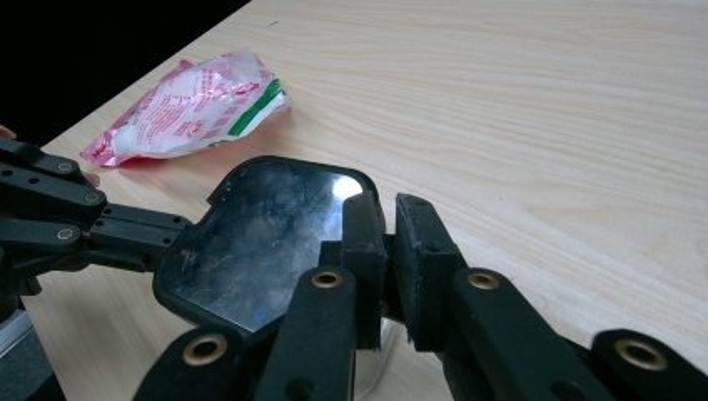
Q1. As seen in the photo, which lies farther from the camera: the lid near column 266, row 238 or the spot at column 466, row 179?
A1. Probably the spot at column 466, row 179.

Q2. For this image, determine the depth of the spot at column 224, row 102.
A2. Roughly 30 centimetres from the viewpoint.

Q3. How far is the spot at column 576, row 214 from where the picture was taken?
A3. 20 centimetres, roughly.

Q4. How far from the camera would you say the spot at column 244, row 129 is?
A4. 26 centimetres from the camera.

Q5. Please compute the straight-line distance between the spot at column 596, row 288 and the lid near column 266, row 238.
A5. My estimate is 16 centimetres.

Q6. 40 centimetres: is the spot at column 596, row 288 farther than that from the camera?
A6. No

